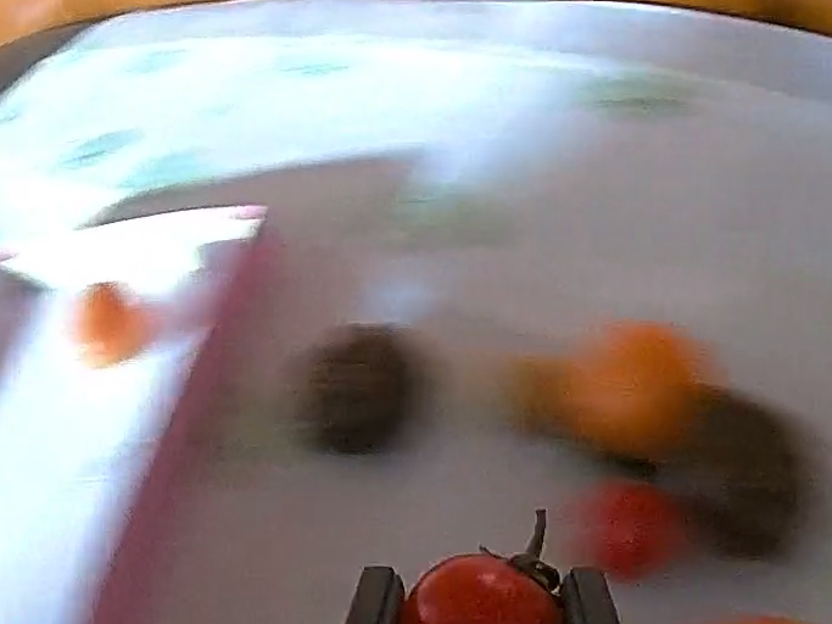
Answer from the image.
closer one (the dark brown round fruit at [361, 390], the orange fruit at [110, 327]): the dark brown round fruit
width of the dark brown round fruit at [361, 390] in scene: 3.8 cm
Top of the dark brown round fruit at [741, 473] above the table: 3.1 cm
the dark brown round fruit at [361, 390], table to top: 2.5 cm
